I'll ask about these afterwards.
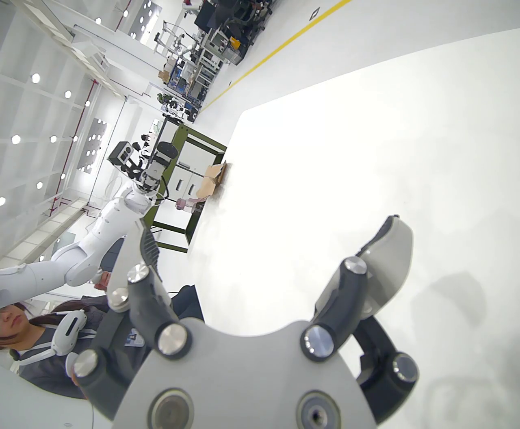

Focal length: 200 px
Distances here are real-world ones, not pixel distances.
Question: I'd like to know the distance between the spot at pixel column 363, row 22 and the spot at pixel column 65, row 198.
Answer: about 761cm

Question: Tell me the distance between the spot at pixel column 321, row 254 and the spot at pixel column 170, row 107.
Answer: about 632cm

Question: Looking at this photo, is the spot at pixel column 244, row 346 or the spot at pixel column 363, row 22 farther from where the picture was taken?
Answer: the spot at pixel column 363, row 22

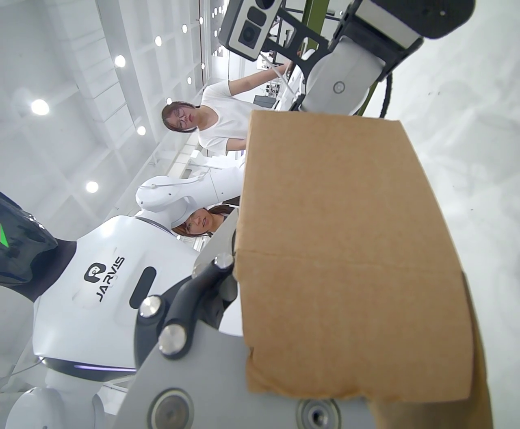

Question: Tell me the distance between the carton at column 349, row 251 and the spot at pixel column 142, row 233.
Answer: about 40cm

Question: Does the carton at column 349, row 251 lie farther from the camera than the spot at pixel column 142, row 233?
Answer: no

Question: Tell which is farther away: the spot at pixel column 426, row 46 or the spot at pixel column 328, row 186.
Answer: the spot at pixel column 426, row 46

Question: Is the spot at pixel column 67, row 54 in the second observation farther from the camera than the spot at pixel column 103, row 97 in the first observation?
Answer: no

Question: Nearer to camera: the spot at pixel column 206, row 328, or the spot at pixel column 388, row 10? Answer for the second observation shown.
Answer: the spot at pixel column 206, row 328

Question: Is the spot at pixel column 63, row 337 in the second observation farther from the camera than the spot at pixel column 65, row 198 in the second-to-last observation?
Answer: no

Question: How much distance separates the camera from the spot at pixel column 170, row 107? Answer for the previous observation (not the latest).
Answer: about 531cm

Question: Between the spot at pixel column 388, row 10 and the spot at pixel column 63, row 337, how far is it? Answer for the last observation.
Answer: about 50cm

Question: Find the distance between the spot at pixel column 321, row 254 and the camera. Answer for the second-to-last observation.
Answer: about 26cm

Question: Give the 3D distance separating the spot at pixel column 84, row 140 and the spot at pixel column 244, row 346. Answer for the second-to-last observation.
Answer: about 773cm

